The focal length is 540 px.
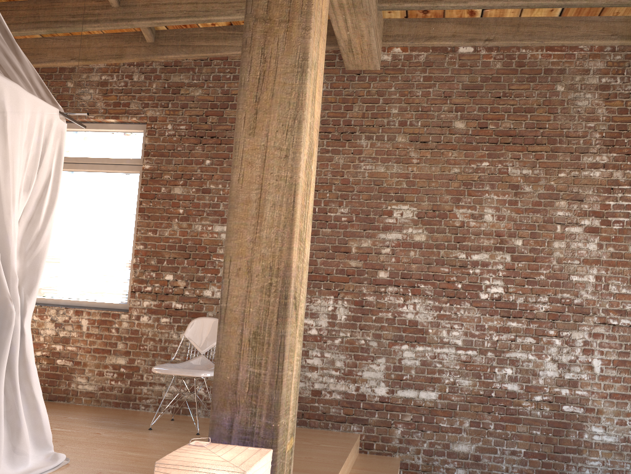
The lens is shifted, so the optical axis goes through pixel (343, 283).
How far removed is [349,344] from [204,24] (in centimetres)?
320

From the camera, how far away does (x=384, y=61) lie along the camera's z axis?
4808 millimetres

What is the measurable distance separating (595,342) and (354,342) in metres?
1.97

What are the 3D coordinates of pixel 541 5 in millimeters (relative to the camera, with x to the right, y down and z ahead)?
(1471, -2067, 4035)

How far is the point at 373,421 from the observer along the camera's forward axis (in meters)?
4.63

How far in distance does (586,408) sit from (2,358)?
13.5 ft

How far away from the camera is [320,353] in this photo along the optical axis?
15.5 feet

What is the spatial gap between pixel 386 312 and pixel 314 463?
1.52 metres

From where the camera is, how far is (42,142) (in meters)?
3.10

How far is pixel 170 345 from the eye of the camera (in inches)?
194

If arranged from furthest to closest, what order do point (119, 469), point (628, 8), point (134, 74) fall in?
point (134, 74) → point (628, 8) → point (119, 469)

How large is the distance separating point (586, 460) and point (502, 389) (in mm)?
851

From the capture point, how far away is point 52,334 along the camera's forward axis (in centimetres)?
512

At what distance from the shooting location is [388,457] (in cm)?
457

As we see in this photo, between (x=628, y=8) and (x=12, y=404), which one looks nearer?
(x=12, y=404)

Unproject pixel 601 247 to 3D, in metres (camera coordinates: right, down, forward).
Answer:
(2.12, -0.30, 4.44)

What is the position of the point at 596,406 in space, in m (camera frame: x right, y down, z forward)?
(2.05, 0.98, 4.38)

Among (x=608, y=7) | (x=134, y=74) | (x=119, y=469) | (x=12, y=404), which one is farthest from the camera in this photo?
(x=134, y=74)

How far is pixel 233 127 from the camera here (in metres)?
4.99

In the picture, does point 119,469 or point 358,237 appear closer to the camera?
point 119,469

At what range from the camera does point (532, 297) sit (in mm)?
4501

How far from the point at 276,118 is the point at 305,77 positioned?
198 millimetres
